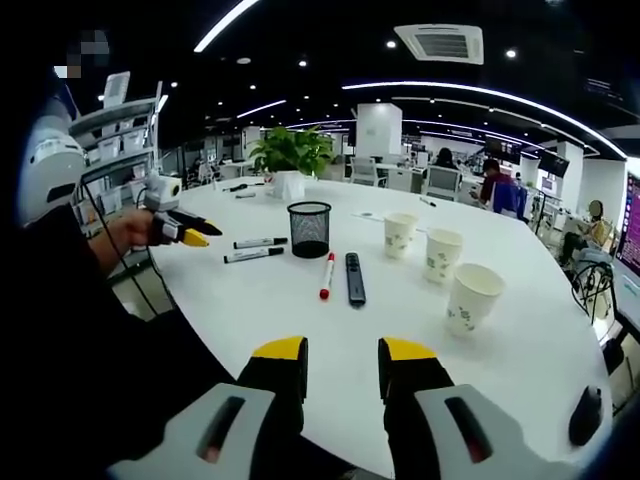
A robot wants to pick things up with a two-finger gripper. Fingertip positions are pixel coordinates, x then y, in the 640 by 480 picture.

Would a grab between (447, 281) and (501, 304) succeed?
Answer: Yes

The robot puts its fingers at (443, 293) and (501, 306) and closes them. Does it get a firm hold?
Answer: Yes

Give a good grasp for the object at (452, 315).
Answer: [[442, 286], [499, 311]]

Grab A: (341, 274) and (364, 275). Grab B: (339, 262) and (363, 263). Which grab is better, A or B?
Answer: A

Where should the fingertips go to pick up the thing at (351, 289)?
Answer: [[340, 277], [366, 277]]

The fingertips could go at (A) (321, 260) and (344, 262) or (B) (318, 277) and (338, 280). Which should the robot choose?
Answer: B

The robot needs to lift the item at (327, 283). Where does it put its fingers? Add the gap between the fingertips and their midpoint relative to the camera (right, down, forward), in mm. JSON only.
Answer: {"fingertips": [[317, 275], [339, 278]], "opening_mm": 40, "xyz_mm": [-11, 56, 363]}

